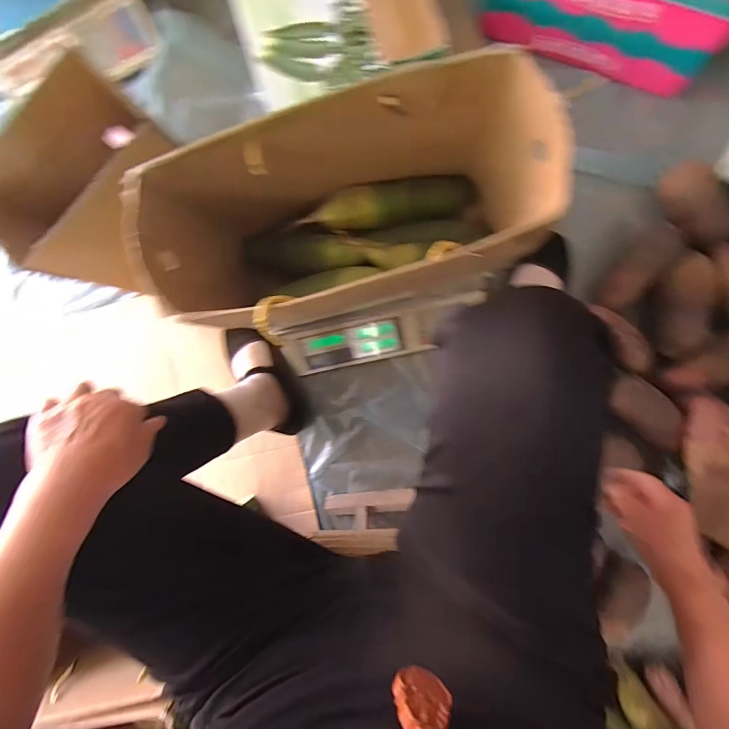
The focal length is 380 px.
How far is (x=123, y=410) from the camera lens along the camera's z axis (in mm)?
342

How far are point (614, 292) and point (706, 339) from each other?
0.464 ft

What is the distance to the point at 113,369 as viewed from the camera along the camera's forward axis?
3.287 ft

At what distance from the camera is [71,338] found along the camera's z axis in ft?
3.003

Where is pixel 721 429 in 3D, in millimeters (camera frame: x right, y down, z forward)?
(492, 90, 528)

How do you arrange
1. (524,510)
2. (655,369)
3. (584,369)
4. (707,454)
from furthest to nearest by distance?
1. (655,369)
2. (707,454)
3. (524,510)
4. (584,369)

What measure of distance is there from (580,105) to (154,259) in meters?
0.698

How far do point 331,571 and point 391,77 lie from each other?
0.453 metres

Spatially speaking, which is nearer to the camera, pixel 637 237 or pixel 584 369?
pixel 584 369

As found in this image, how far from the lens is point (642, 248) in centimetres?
58.7

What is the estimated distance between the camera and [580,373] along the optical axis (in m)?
0.248

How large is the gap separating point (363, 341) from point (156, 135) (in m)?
0.410

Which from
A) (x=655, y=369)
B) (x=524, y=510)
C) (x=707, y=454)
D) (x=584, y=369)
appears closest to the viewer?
(x=584, y=369)

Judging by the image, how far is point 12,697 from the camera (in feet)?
0.839

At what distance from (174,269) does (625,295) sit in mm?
654

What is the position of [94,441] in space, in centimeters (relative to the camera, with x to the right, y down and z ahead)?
(-21.8, 6.2, 30.8)

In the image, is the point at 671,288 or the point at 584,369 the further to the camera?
the point at 671,288

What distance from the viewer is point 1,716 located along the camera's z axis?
0.251 m

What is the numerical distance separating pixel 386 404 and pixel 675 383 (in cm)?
46.1

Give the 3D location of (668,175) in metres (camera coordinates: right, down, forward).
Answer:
(0.468, -0.291, 0.590)

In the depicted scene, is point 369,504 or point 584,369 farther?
point 369,504

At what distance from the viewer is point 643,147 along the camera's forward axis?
0.608 metres

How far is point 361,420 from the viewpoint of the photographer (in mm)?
701
